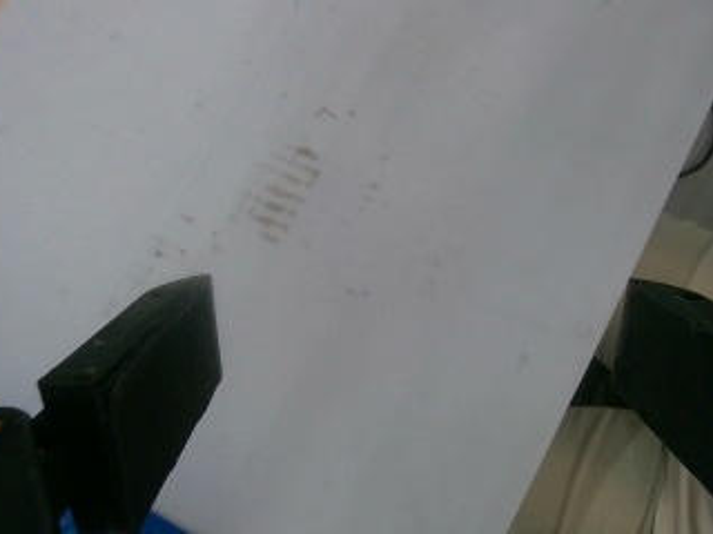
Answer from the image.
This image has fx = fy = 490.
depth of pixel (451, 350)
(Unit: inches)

12.8 inches.

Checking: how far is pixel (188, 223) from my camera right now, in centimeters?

34.6 centimeters.

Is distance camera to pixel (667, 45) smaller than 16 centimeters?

No.

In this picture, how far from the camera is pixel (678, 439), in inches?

3.1 inches.

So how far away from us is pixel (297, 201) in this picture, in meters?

0.346 meters.

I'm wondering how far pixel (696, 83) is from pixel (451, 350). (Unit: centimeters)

27.0 centimeters.

